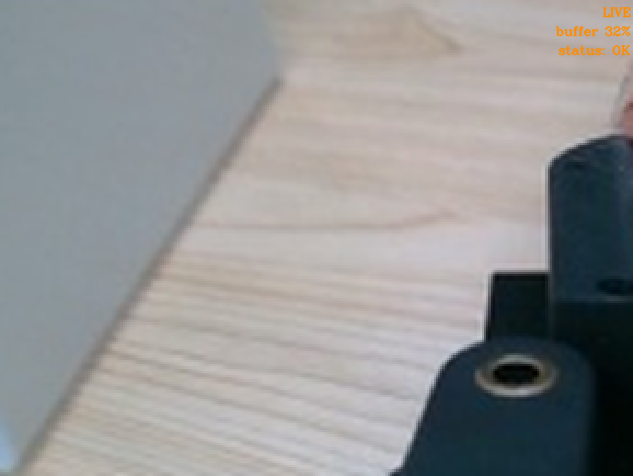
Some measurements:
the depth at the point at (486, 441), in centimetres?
6.6

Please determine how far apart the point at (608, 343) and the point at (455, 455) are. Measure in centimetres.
1.9

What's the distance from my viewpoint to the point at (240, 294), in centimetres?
23.4

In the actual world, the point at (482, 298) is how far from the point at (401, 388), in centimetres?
2.8

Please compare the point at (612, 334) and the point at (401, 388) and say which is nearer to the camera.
point at (612, 334)

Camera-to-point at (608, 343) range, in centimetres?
7.7

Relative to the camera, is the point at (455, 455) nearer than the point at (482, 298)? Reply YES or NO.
YES

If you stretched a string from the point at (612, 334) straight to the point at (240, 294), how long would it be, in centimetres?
16.2

